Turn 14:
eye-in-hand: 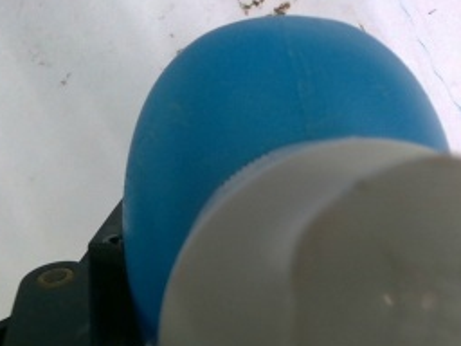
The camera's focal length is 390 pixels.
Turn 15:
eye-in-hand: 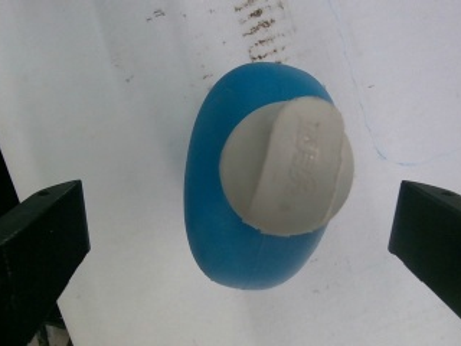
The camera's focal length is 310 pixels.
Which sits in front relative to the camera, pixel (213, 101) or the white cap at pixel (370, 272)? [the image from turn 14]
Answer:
That's the white cap at pixel (370, 272).
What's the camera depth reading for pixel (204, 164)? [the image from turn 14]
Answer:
About 7.8 cm from the camera.
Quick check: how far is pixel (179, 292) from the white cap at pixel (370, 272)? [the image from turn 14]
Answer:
approx 3.1 cm
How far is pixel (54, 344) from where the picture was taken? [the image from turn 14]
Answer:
Around 6.2 cm.
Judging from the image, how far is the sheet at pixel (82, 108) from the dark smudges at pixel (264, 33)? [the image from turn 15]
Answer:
I get 16.3 cm.
